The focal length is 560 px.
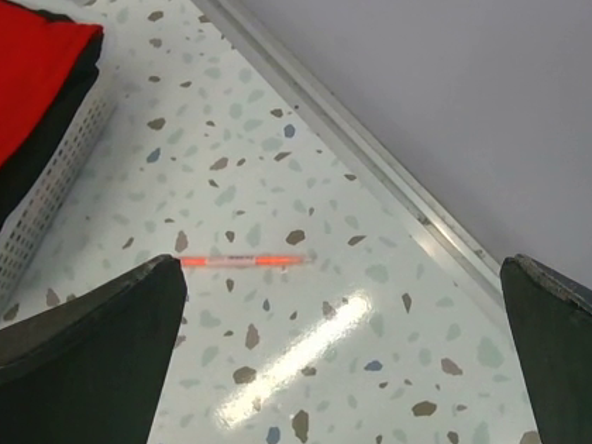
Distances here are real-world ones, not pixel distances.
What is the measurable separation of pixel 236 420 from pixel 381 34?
0.355m

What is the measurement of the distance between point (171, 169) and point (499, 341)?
1.203 feet

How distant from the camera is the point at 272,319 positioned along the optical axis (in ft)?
1.719

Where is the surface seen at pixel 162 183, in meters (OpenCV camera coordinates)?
(-0.137, -0.040, 0.587)

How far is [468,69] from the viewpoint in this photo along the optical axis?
38.0cm

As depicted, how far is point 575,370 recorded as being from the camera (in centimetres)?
10.0

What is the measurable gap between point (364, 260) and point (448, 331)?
0.102 m

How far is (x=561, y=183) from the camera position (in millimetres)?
373

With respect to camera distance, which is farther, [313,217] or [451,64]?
[313,217]

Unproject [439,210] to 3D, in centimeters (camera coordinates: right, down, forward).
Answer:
(14.7, -1.2, 56.0)

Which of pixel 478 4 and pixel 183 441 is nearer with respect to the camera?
pixel 478 4

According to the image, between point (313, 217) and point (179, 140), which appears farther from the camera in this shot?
point (179, 140)

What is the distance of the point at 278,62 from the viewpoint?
642mm

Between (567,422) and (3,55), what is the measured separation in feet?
1.748

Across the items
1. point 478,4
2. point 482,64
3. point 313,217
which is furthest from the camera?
point 313,217

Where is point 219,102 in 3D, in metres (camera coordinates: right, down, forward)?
(-0.083, -0.131, 0.611)

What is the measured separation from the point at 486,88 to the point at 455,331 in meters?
0.229

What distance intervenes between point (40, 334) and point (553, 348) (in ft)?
0.314

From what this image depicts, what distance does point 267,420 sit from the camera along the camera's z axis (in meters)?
0.494

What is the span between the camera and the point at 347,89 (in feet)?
1.932

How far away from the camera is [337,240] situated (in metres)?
0.541

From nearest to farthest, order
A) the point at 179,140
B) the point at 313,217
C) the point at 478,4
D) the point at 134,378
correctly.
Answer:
1. the point at 134,378
2. the point at 478,4
3. the point at 313,217
4. the point at 179,140

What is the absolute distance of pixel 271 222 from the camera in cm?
55.6
